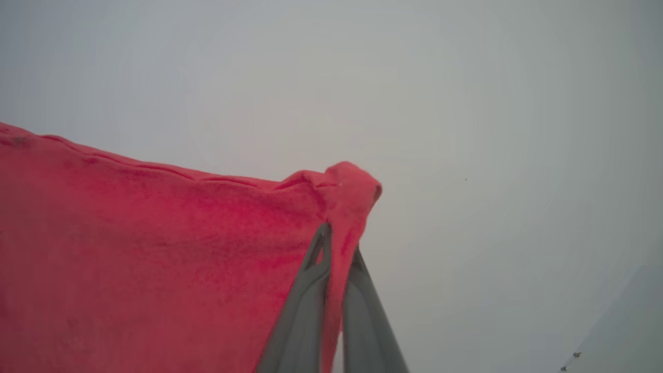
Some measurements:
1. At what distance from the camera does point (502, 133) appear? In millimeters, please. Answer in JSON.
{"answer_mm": 391}
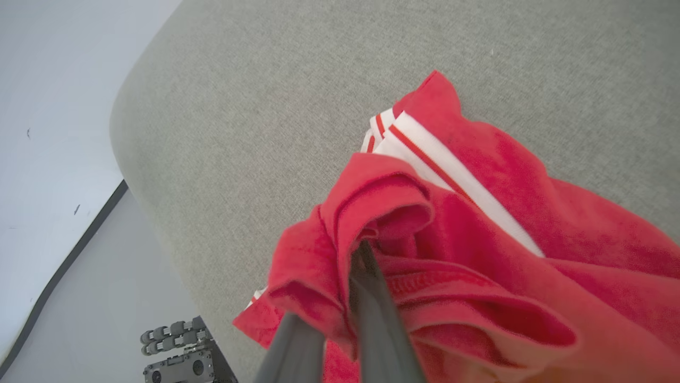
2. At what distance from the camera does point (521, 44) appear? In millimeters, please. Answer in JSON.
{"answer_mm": 156}
